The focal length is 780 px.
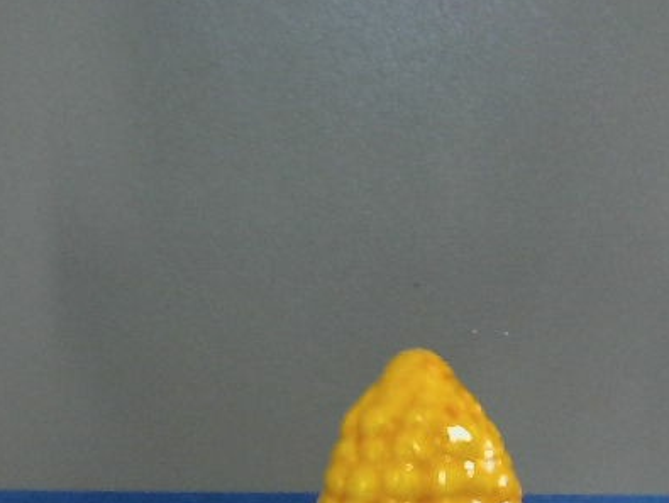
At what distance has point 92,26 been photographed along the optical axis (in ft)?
0.71

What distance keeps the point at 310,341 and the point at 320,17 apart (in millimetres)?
89

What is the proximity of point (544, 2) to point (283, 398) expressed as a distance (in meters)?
0.13

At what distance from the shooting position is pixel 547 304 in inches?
8.52

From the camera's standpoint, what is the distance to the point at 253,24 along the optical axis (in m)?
0.22

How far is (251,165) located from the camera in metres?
0.22

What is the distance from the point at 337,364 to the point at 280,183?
0.05 m

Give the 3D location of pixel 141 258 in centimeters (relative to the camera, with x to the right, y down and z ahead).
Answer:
(-5.3, 0.2, 21.7)

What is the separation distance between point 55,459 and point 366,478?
112 mm

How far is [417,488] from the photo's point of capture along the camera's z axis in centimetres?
13.8

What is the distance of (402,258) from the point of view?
217mm

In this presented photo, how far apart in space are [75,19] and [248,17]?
0.05 meters

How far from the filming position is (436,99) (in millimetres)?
218

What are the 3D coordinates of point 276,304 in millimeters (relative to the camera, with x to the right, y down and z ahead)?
(-16, 15, 217)

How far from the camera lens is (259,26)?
0.22m

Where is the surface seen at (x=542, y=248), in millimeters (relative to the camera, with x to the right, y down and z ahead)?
(58, -1, 217)

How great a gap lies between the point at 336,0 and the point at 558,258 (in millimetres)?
94

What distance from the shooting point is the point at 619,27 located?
218 mm
